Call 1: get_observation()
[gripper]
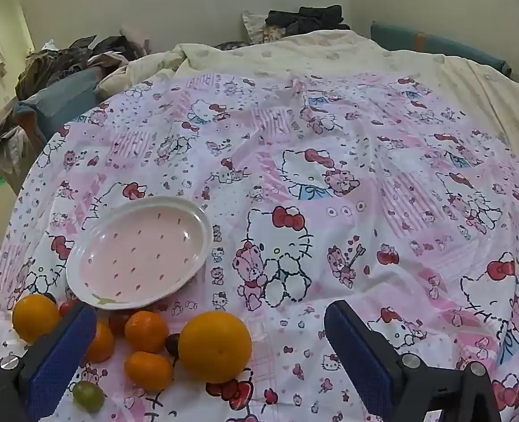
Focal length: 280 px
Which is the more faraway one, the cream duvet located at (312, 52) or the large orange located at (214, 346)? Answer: the cream duvet
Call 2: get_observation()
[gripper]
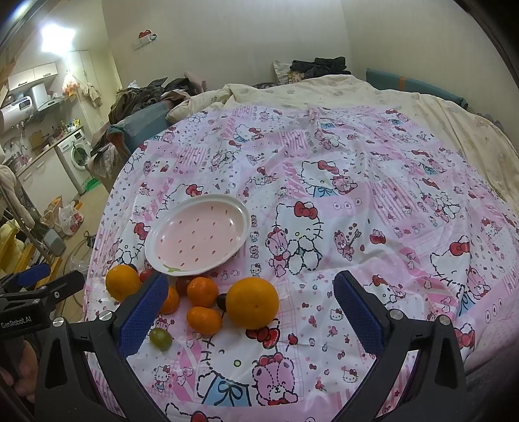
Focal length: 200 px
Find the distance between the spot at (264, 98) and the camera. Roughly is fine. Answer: 84cm
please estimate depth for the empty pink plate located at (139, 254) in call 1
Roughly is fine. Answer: 34cm
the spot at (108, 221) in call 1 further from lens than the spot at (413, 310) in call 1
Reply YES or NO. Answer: YES
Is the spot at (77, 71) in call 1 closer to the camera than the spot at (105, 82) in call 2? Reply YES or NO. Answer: YES
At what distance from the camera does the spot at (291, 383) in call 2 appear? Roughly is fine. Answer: 15cm
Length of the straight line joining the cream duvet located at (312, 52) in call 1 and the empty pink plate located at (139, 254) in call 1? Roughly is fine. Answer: 117cm
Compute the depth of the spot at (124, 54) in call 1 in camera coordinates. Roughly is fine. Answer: 106cm
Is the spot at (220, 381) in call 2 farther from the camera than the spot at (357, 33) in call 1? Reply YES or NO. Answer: NO
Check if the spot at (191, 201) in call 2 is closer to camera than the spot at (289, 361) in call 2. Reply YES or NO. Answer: NO
